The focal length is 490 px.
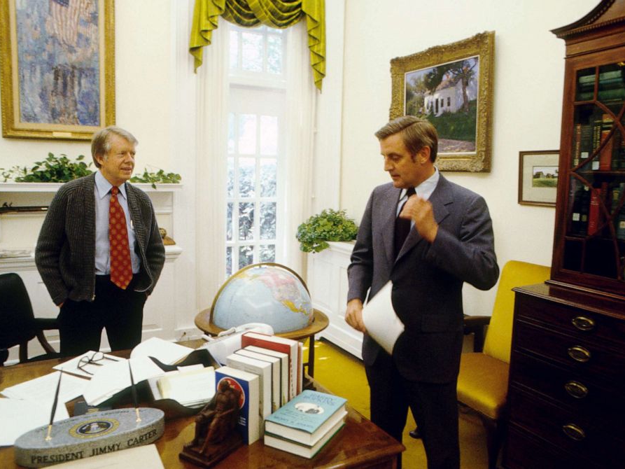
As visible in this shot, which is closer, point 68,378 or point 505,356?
point 68,378

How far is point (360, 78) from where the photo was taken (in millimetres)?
5094

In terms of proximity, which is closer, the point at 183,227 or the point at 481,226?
the point at 481,226

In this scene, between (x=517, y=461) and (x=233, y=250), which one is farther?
(x=233, y=250)

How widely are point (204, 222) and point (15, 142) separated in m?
1.82

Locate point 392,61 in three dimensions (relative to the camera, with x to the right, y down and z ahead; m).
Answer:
(0.74, -1.58, 4.44)

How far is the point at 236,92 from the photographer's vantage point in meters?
5.27

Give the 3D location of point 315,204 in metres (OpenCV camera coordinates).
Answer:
(0.04, -0.35, 5.63)

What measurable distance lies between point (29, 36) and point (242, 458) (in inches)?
171

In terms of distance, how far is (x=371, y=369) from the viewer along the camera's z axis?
2125mm

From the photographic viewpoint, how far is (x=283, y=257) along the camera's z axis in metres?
5.71

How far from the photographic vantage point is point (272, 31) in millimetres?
5387

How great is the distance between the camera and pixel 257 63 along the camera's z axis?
534 centimetres

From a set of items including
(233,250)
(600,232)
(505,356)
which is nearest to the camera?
(600,232)

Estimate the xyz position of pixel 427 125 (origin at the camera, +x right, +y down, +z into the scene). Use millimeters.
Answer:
(456, -432, 1924)

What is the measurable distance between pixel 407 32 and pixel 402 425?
351 cm

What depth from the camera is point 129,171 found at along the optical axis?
2.78 m

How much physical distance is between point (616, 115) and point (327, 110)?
11.5 ft

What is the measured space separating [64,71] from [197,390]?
3.81 metres

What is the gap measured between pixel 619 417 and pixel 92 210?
2.81 metres

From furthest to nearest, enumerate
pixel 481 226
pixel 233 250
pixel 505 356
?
pixel 233 250 > pixel 505 356 > pixel 481 226

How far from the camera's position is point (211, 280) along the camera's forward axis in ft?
17.1

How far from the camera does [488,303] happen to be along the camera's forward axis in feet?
11.6
